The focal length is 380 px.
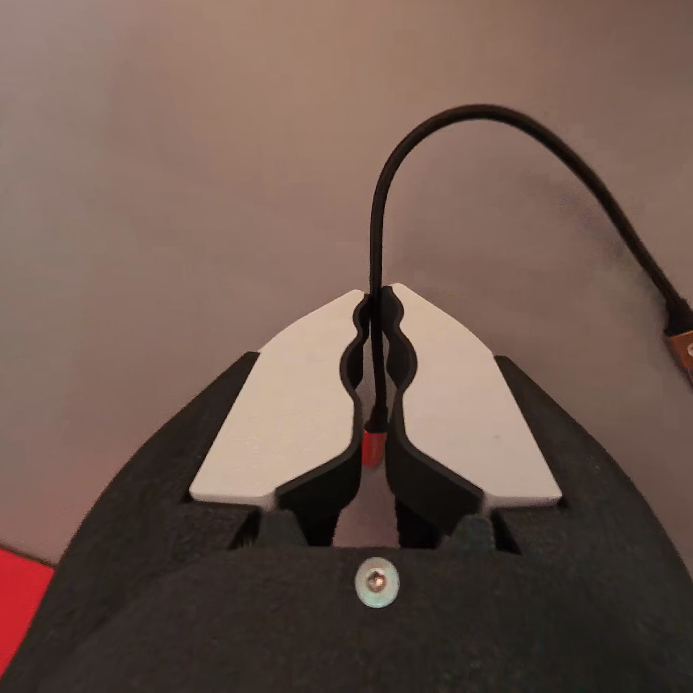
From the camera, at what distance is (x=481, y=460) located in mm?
69

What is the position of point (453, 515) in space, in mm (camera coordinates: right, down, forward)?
(20, 30, 69)

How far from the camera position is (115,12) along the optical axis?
0.157 metres

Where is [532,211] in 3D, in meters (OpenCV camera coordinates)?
(0.078, -0.057, 0.144)

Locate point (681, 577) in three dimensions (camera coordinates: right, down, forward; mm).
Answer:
(48, 33, 52)

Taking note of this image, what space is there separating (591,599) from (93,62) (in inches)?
9.37

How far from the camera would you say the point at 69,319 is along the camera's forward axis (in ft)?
0.660

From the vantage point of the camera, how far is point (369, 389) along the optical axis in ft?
0.590

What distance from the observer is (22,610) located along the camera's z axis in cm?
21.8

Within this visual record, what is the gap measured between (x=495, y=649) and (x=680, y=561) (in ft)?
0.109

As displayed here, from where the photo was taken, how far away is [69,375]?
21.0 cm

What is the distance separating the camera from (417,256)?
159mm

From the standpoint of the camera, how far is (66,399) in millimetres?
214

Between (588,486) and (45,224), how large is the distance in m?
0.237

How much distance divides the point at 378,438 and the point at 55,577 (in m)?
0.134

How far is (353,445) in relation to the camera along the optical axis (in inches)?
2.91

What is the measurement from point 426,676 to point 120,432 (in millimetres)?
210
